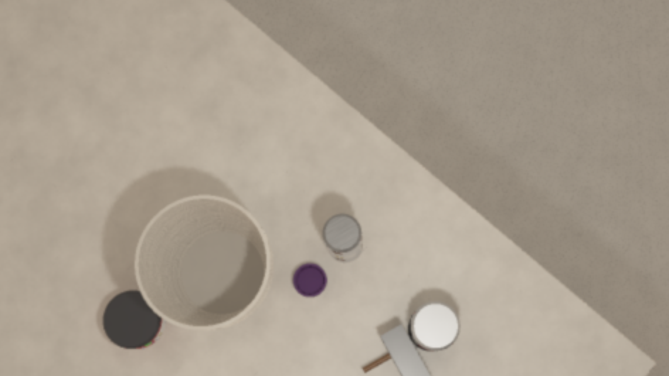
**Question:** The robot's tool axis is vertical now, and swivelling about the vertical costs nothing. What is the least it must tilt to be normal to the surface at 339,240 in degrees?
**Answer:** about 1°

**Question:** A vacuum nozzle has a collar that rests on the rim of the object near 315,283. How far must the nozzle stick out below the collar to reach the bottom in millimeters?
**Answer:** about 14mm

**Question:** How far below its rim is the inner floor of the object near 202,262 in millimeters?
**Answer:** about 148mm

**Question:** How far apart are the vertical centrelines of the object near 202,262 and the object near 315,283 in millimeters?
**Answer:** about 131mm

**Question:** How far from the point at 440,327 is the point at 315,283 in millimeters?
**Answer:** about 222mm

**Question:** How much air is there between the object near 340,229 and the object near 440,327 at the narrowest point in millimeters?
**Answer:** about 116mm

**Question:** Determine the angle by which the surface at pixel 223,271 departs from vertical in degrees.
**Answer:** about 90°

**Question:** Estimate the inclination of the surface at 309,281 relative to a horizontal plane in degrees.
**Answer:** about 0°

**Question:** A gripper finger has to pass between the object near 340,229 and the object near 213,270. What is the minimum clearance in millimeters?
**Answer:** about 71mm

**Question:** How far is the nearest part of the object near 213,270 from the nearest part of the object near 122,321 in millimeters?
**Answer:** about 26mm

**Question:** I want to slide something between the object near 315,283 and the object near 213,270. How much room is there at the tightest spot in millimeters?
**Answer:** about 34mm

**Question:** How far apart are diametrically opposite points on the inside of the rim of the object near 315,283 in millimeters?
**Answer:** about 43mm

